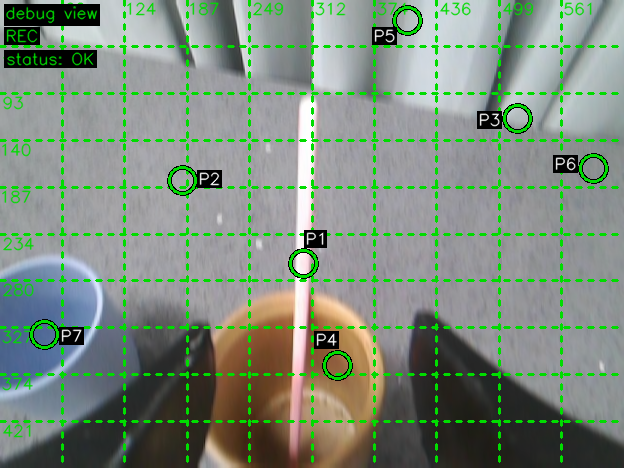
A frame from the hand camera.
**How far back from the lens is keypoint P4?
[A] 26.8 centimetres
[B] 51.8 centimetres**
[A] 26.8 centimetres

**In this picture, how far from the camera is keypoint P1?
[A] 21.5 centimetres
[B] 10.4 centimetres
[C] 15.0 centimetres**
[A] 21.5 centimetres

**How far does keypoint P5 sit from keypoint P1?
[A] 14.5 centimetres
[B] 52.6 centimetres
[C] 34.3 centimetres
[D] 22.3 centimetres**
[C] 34.3 centimetres

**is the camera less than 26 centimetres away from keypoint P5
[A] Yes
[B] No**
[B] No

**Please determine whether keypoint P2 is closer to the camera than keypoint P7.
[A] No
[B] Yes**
[A] No

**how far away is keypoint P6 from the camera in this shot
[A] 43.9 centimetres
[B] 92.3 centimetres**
[A] 43.9 centimetres

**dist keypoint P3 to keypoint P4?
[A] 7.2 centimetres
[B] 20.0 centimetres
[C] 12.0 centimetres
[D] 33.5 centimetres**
[D] 33.5 centimetres

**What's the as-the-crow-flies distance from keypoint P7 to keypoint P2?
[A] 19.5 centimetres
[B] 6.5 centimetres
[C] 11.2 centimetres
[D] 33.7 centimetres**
[A] 19.5 centimetres

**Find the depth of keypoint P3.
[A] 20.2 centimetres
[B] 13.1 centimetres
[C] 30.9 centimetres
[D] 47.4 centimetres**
[D] 47.4 centimetres

